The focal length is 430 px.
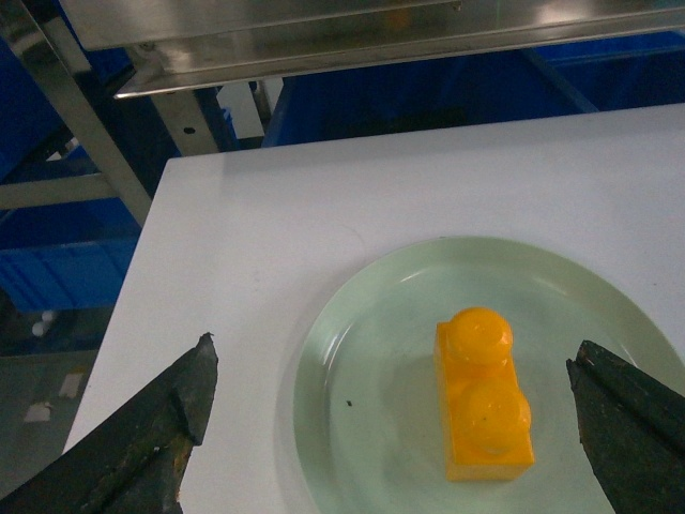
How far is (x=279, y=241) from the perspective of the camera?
300 mm

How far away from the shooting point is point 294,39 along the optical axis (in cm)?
27.6

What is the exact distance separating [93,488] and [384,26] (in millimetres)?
280

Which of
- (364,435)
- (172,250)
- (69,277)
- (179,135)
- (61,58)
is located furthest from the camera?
(69,277)

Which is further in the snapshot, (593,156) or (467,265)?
(593,156)

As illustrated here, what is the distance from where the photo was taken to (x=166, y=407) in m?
0.08

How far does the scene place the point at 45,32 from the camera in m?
0.38

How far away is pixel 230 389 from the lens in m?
0.23

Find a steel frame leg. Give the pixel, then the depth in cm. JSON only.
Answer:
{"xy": [87, 123], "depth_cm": 43.5}

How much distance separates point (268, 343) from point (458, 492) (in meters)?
0.12

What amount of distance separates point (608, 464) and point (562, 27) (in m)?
0.28

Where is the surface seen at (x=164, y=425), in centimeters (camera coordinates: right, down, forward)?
(-3.4, 2.9, 7.9)

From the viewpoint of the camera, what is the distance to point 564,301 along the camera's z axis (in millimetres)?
238

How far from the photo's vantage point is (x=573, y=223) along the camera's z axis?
0.28 m

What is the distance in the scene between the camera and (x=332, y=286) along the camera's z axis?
269 millimetres

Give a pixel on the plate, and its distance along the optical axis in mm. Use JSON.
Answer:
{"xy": [352, 407], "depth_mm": 218}

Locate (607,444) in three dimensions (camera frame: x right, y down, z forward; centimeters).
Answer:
(5.2, 3.6, 8.6)

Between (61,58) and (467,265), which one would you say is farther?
(61,58)

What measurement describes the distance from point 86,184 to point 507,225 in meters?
0.47
